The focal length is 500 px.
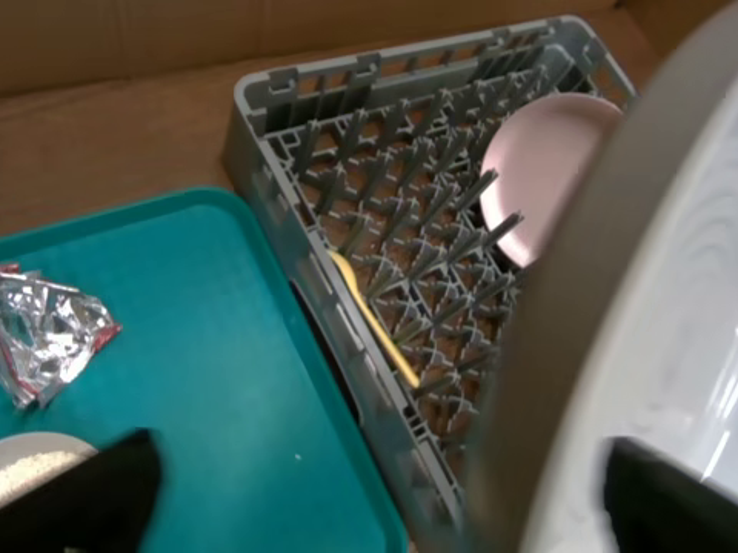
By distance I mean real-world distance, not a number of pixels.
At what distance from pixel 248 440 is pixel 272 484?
1.70 inches

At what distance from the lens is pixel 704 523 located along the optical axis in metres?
0.063

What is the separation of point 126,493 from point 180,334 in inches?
15.51

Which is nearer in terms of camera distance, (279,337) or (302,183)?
(279,337)

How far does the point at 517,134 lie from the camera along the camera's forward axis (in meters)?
0.523

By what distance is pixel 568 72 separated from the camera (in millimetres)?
690

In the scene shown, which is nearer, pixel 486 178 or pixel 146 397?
pixel 146 397

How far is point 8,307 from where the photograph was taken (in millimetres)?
373

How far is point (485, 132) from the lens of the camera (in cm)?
62.4

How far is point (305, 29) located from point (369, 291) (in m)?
0.324

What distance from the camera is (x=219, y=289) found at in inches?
18.81

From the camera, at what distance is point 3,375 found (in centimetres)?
36.6

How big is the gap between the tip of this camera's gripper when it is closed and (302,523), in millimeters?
376

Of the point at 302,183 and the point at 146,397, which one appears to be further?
the point at 302,183

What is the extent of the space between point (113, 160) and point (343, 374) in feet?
1.020

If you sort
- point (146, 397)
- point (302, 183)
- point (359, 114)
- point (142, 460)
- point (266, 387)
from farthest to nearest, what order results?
point (302, 183) → point (359, 114) → point (266, 387) → point (146, 397) → point (142, 460)

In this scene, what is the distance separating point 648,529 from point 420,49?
0.545 metres

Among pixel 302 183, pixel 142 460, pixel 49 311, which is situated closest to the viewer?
pixel 142 460

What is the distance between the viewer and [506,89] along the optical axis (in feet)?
2.173

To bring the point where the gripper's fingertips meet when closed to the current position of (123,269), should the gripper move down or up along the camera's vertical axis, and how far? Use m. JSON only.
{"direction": "up", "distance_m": 0.040}

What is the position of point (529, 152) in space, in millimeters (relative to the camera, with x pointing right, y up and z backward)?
(170, 131, -525)

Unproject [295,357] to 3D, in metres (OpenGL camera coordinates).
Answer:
(-0.069, -0.076, -0.475)

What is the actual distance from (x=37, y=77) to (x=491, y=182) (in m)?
0.464

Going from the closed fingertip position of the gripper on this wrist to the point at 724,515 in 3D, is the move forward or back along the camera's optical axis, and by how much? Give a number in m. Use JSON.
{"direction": "back", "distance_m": 0.033}

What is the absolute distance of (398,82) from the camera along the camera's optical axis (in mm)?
567

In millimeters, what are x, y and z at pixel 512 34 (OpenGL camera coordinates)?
(177, 298, -608)

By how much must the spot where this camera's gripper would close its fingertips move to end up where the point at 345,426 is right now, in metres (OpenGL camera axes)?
(-0.023, -0.102, -0.360)
